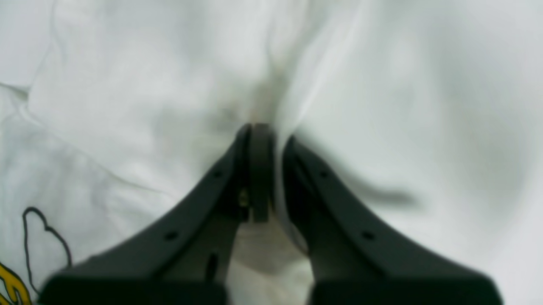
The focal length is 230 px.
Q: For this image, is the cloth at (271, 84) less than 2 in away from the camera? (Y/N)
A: N
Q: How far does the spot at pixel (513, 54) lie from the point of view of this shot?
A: Approximately 0.105 m.
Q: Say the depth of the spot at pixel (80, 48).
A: Close to 0.132 m.
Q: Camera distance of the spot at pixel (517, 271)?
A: Close to 0.114 m.
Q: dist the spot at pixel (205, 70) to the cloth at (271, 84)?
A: About 0.037 m, straight-line.
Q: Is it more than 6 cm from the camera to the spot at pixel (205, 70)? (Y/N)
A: Y
